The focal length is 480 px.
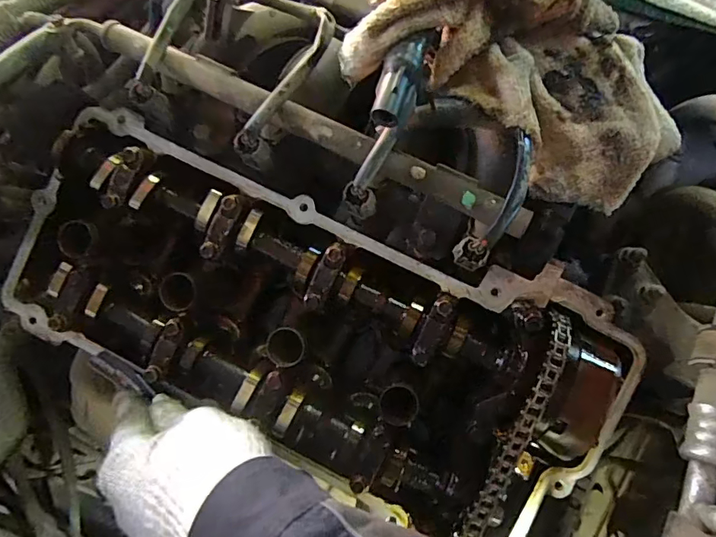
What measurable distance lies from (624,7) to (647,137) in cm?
22.8

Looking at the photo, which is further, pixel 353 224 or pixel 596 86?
pixel 353 224

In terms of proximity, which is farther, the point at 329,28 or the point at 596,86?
the point at 329,28

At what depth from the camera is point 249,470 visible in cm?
25.8

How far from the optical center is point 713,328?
28.9cm

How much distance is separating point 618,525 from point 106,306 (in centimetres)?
48.8

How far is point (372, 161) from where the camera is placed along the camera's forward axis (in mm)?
297

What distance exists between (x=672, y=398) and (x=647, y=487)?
0.313ft

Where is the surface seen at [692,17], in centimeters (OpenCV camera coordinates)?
(29.9, -22.4, 40.4)

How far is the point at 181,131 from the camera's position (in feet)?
1.23

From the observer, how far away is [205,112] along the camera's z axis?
365 mm

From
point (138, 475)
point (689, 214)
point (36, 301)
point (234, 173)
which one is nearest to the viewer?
point (138, 475)

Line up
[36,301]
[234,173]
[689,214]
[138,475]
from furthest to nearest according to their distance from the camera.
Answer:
[689,214] > [36,301] > [234,173] > [138,475]

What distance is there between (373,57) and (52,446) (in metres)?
0.63

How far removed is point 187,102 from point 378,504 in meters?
0.33

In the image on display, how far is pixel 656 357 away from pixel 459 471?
17.4cm

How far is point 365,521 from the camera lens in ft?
0.80

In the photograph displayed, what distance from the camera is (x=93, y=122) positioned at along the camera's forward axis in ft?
1.26

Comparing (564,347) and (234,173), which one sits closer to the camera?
(564,347)

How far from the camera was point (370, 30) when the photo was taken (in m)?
0.28

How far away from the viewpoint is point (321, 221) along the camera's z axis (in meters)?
0.35

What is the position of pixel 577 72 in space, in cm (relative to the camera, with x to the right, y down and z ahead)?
(14.1, -12.6, 29.6)

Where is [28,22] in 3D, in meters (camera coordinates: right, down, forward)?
(-0.240, -0.181, 0.365)
